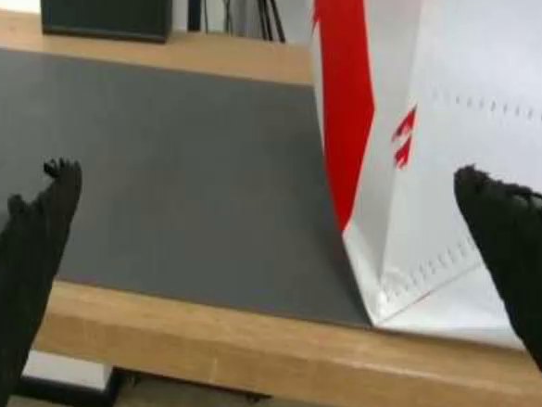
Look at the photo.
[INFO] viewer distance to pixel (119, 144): 0.425 m
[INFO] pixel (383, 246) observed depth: 0.238 m
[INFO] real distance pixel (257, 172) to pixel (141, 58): 0.330 m
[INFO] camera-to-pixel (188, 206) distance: 0.356 m
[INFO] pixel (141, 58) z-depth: 0.656 m
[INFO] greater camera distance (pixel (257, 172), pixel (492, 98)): pixel (257, 172)
